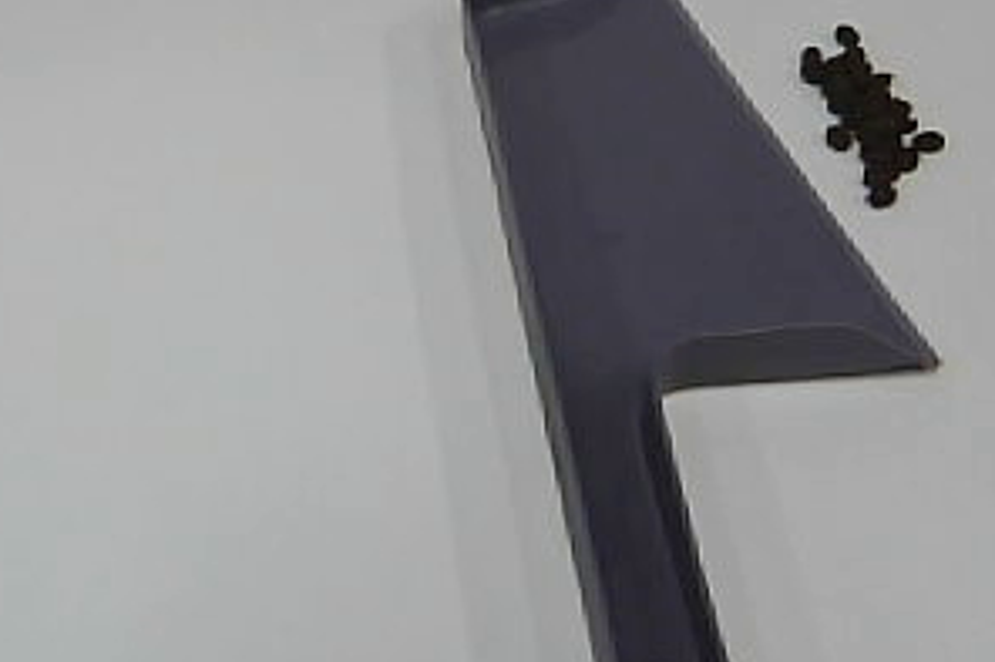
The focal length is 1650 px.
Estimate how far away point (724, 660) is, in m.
0.410
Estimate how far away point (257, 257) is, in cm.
51.0
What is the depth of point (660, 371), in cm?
47.3
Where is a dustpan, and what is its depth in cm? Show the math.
Location: (677, 253)
Endpoints: (542, 398), (910, 321)
Size in pixels = √((910 - 542)² + (398 - 321)²) = 376 px
Actual size ≈ 11.1 cm
Depth = focal length · actual size / size in pixels = 1650 · 11.1 / 376 = 48.7 cm
